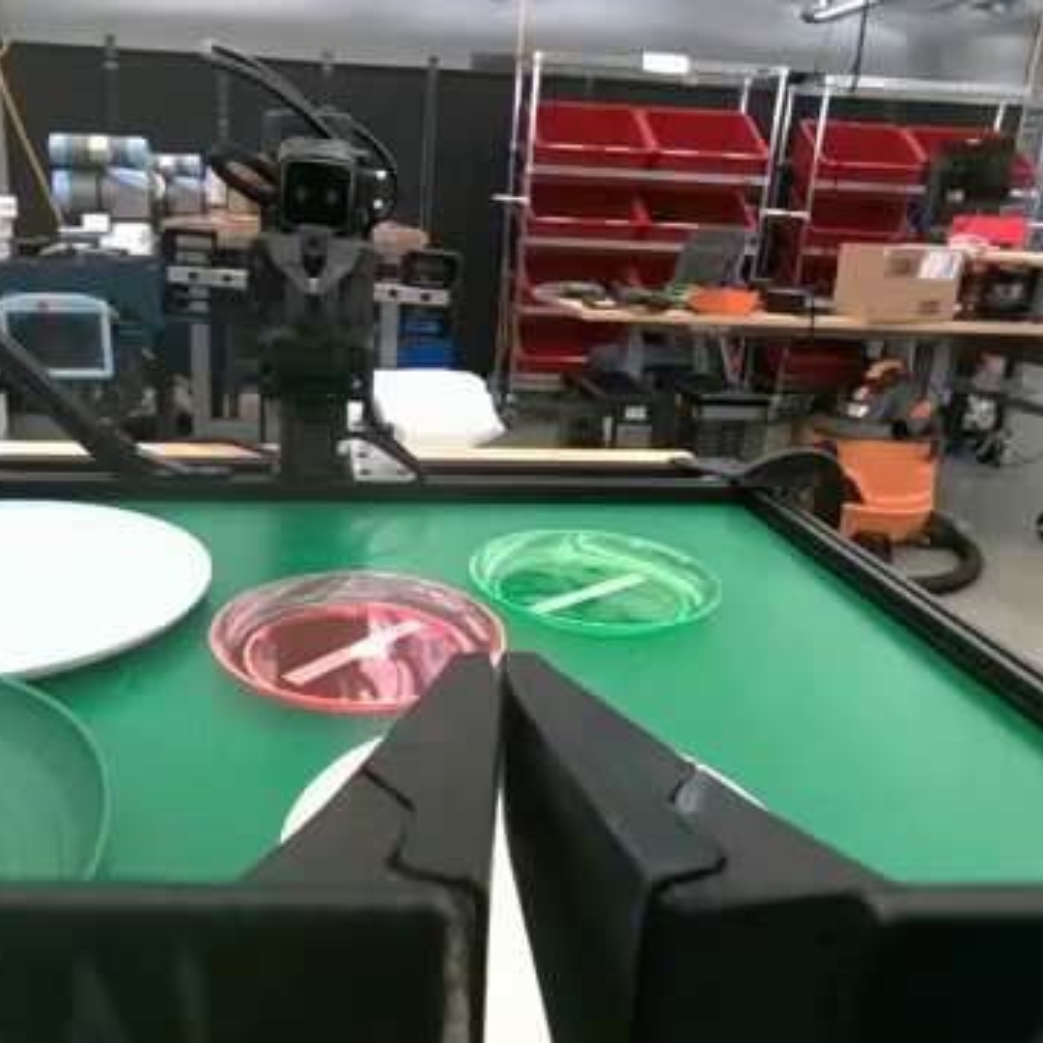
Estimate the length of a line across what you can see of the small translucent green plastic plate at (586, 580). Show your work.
Real span: about 15.8 cm
Edge pixels: (476, 582), (717, 582)
Span in the image = 717 - 476 = 241 px
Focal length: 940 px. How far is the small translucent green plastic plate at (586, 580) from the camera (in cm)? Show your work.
Depth = focal length * real span / span in the image = 940 * 15.8 / 241 = 61.6 cm
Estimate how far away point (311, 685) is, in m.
0.469
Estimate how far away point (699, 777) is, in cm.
7.3
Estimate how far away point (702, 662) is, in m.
0.510
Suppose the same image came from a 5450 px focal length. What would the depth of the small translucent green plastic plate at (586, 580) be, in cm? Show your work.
Depth = focal length * real span / span in the image = 5450 * 15.8 / 241 = 357.3 cm
